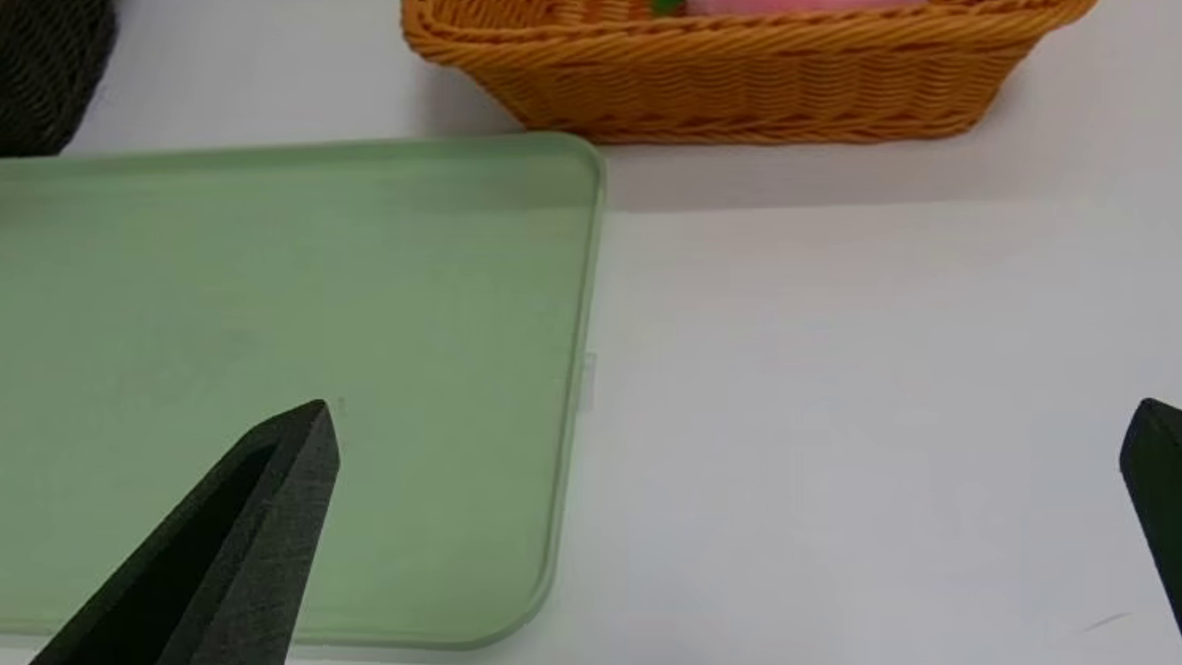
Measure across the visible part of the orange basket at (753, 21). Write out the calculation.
Real size ≈ 27.4 cm
Opposite edges: (404, 21), (1071, 21)
Size in the image = 1071 - 404 = 667 px
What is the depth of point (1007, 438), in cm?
40.4
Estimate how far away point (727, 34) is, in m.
0.413
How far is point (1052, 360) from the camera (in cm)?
42.0
